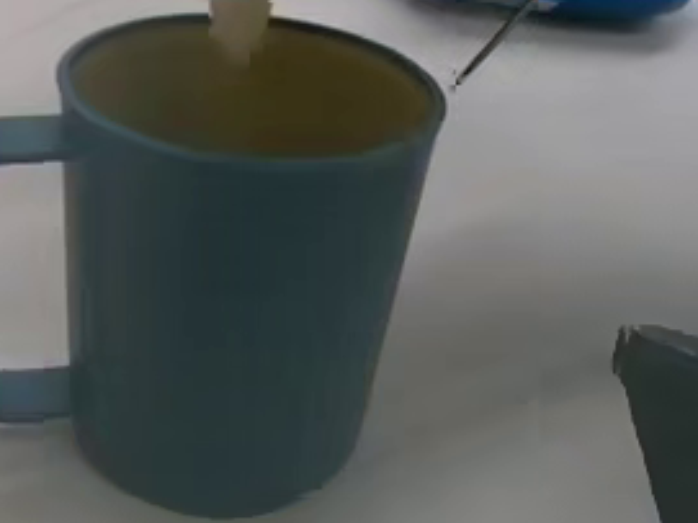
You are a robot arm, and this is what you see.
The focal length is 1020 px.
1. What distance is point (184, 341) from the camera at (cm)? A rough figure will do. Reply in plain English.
The distance between the lens and point (184, 341) is 20 centimetres.
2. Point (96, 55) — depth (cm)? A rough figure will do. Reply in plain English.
In this image, the depth of point (96, 55) is roughly 20 centimetres.
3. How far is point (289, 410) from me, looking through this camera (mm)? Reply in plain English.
Relative to the camera, point (289, 410) sits at a depth of 214 millimetres.
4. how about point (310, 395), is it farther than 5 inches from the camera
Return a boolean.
true
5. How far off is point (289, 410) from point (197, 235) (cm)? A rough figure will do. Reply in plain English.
The distance of point (197, 235) from point (289, 410) is about 5 centimetres.
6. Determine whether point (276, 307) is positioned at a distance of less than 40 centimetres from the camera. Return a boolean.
true
